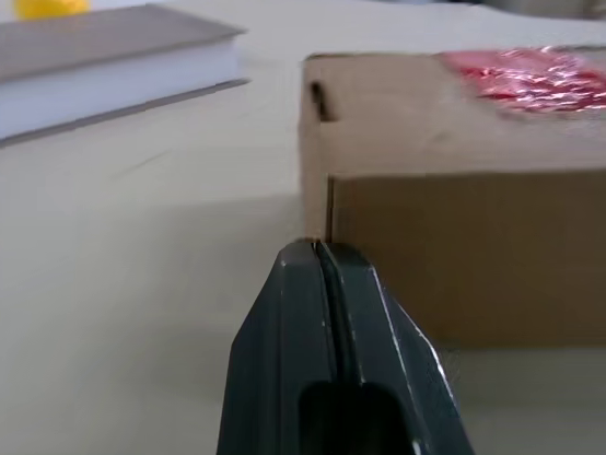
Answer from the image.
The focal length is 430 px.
The actual distance between the spot at 505,129 and the spot at 341,301 is close to 0.076 metres.
The spot at 417,90 has a depth from the camera of 0.142 metres.
Judging by eye, the spot at 341,301 is 0.067 metres from the camera.
Of the spot at 322,302 and the spot at 505,129, the more remote from the camera is the spot at 505,129.
